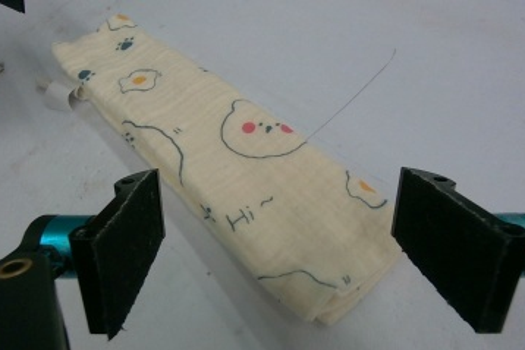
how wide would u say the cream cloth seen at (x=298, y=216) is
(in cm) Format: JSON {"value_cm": 6.9}
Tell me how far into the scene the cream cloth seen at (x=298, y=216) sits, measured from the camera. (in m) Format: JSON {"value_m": 0.153}
